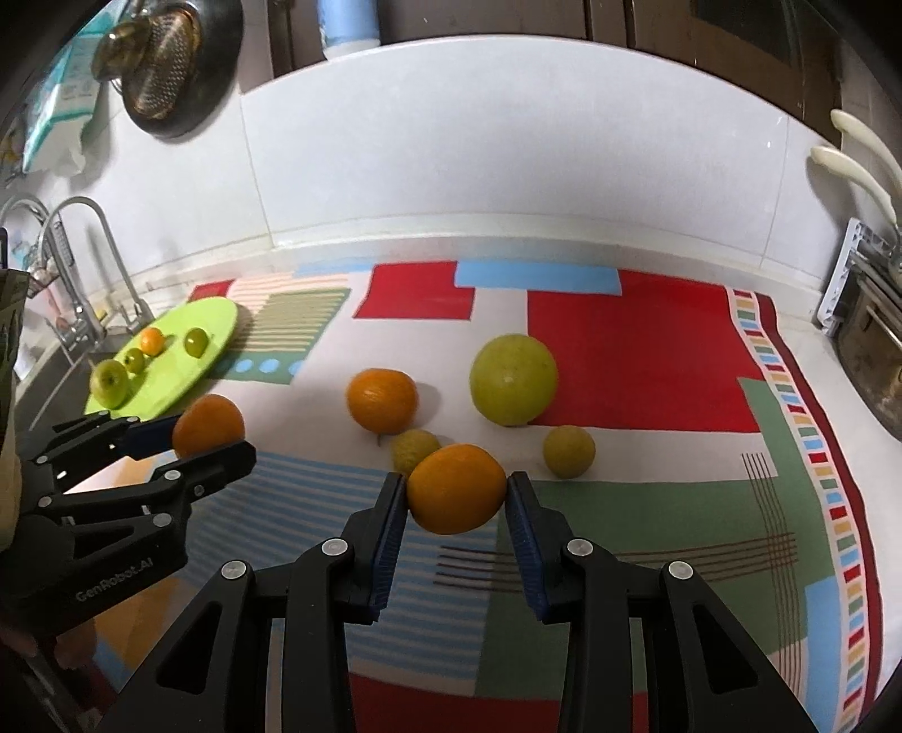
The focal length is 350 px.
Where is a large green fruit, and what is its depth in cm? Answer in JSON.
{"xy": [514, 372], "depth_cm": 17.3}
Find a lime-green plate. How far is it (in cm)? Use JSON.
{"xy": [167, 375], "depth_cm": 25.4}
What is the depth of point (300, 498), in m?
0.170
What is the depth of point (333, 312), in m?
0.302
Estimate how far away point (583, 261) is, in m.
0.306
